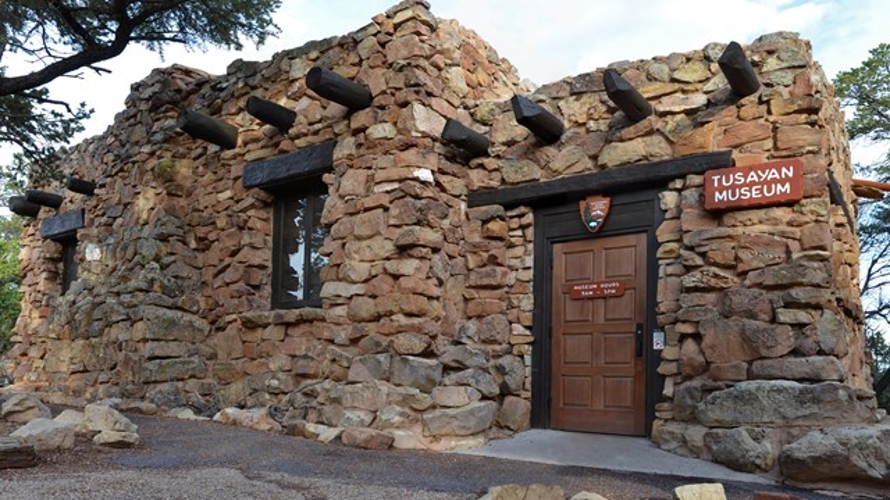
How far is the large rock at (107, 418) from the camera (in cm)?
543.0
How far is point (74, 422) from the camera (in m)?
5.377
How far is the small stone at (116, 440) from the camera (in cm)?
509.4
